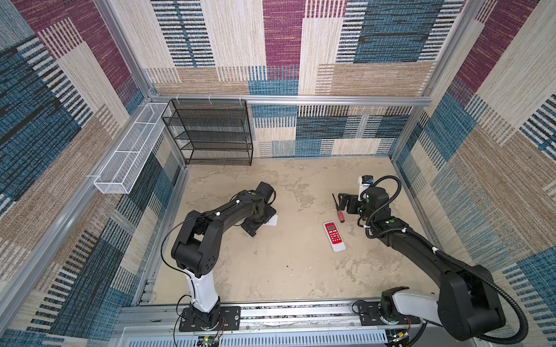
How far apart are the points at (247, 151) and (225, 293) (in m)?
0.589
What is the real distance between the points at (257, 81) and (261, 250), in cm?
71.5
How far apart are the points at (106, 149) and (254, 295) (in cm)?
71.2
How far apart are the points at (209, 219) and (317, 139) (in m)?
0.817
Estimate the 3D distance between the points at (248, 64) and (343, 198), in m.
0.637
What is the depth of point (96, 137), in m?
0.682
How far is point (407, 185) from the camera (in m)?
1.164
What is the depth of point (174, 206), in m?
1.075
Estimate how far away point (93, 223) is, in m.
0.670
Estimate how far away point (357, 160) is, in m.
1.233
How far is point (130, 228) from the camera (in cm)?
82.5
